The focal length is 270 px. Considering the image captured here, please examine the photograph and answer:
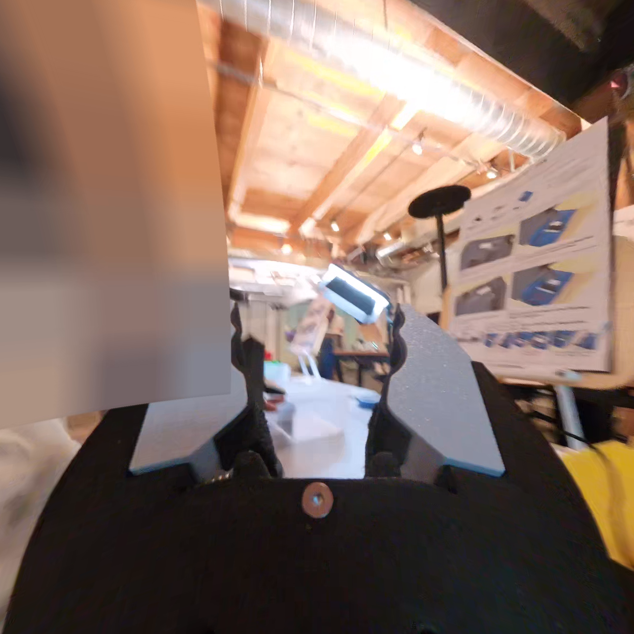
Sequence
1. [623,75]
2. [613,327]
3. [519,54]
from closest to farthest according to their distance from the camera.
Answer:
1. [613,327]
2. [519,54]
3. [623,75]

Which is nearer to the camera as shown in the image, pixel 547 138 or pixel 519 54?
pixel 519 54

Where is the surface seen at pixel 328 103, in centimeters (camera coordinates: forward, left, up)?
(272.8, -11.3, 219.3)

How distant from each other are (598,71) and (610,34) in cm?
19.5

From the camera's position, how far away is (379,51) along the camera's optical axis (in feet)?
5.221

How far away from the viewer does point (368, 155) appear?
2944 mm

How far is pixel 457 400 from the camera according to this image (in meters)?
0.075

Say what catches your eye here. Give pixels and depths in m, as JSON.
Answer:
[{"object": "black floor lamp", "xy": [439, 205], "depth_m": 1.815}]

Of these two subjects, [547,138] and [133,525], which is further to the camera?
[547,138]

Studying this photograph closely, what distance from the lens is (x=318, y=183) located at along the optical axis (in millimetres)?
4046

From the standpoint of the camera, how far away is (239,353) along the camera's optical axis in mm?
106

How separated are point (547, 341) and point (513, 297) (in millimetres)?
108

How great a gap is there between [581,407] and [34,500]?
92.52 inches

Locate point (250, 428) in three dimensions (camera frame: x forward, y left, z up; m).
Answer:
(0.073, 0.018, -0.031)

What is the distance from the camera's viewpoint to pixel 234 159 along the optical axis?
366.9 centimetres

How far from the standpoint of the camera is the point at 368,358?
9.949ft

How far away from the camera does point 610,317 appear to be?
37.7cm

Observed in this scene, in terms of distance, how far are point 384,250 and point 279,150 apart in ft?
8.293
